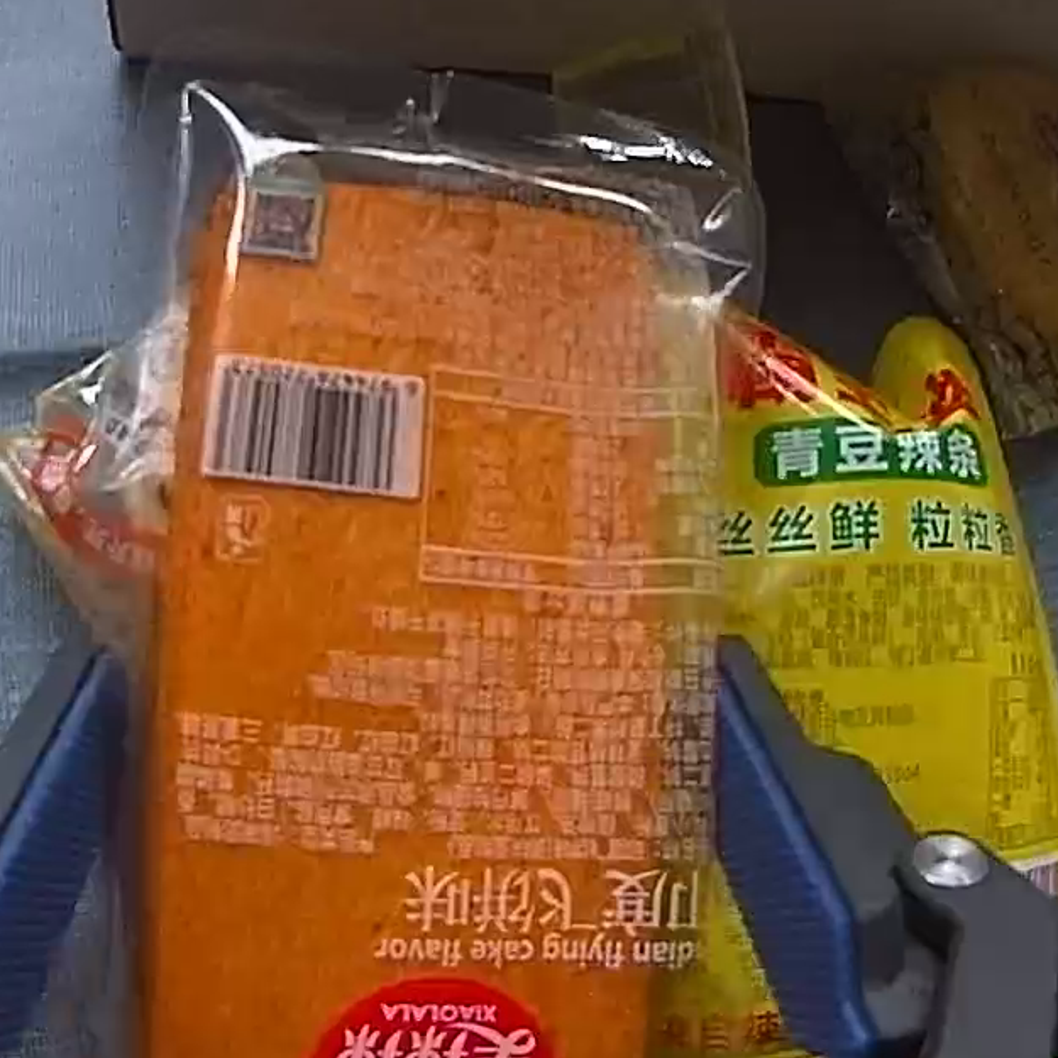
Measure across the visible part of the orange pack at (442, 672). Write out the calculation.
Physical span ≈ 6.1 cm
Opposite edges: (140, 663), (712, 681)
Span in the image = √((712 − 140)² + (681 − 663)²) = 572 px
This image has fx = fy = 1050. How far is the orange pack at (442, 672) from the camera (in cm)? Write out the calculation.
Depth = focal length × physical span / span in the image = 1050 × 6.1 / 572 = 11.2 cm
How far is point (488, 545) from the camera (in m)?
0.109
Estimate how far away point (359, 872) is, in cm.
9.4
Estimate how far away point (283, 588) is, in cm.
10.5
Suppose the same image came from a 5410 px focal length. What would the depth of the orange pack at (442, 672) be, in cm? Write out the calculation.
Depth = focal length × physical span / span in the image = 5410 × 6.1 / 572 = 57.7 cm
